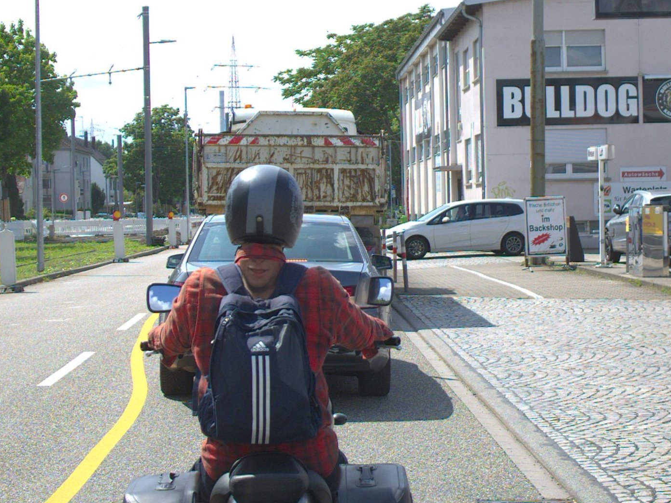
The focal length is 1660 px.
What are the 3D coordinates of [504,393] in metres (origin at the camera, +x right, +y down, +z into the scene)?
(1.37, 1.14, 13.47)

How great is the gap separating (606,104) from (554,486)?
41214 millimetres

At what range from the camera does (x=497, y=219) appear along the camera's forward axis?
4647cm

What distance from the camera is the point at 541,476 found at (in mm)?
9627

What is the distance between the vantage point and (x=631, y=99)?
163 feet

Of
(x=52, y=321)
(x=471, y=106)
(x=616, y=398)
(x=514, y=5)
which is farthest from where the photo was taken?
(x=471, y=106)

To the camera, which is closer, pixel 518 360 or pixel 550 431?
pixel 550 431

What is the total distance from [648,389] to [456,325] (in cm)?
741

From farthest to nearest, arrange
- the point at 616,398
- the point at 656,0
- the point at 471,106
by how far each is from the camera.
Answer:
the point at 471,106, the point at 656,0, the point at 616,398

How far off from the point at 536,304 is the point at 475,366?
8092 millimetres

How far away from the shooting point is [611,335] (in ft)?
59.8

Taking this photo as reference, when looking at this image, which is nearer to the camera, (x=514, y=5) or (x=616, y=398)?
(x=616, y=398)

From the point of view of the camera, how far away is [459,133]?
63830 mm

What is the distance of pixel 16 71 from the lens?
75.9m

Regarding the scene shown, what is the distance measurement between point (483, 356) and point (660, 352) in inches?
68.2

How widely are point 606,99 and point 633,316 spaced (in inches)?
1160

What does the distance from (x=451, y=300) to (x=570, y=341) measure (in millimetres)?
7548

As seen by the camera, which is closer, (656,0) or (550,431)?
(550,431)

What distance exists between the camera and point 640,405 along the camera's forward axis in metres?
12.3

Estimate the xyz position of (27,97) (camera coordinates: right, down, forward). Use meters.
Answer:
(-13.87, -6.89, 74.45)

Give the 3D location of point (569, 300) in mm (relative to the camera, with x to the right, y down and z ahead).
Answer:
(3395, 705, 24088)

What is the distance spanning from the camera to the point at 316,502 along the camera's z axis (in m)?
4.69

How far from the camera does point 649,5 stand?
2548 centimetres
